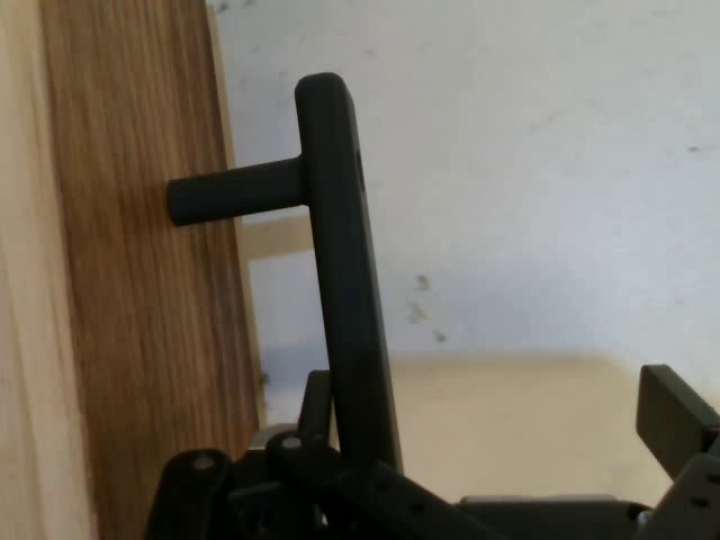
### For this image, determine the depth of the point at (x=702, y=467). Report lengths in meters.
0.110

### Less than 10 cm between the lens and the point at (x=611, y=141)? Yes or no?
no

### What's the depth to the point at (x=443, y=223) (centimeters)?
24.6

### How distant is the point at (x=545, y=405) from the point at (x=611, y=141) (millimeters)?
94

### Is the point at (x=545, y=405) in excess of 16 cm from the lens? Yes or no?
yes

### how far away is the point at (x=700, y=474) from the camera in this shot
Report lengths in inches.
4.3

